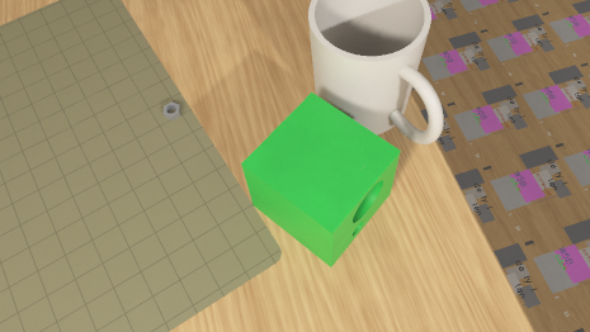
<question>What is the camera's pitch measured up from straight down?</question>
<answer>27°.</answer>
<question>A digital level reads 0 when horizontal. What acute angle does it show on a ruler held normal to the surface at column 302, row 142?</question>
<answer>90°.</answer>
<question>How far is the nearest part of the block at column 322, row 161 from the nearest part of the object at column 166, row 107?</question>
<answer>100mm.</answer>
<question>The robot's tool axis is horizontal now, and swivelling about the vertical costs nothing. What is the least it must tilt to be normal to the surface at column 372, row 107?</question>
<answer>2°.</answer>
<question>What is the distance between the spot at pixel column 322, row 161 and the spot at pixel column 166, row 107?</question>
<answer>163mm.</answer>
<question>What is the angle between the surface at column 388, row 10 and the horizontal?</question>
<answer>88°.</answer>
